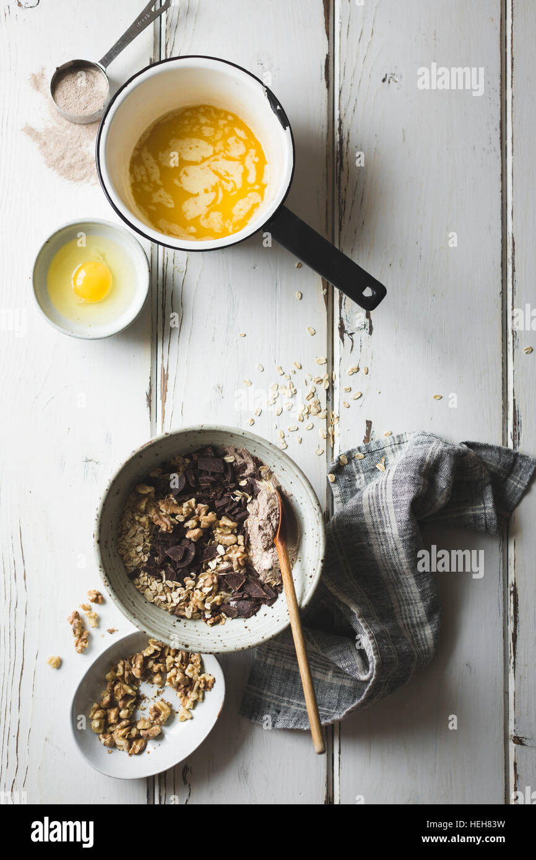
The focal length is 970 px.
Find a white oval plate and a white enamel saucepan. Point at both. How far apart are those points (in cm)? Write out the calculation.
White oval plate: pixel (170, 732), depth ≈ 85.5 cm
White enamel saucepan: pixel (264, 125), depth ≈ 84.7 cm
Gap in the image plane ≈ 53.9 cm
Depth gap = 85.5 − 84.7 = 0.8 cm
Straight-line distance = √(gap in the image plane² + depth gap²) = √(53.9² + 0.8²) = 53.9 cm
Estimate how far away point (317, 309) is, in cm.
89.1
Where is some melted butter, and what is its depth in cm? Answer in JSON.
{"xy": [198, 174], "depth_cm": 85.9}
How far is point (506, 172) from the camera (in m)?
0.904
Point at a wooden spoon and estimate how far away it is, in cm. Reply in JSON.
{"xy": [297, 631], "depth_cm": 77.1}
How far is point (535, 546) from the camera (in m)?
0.896
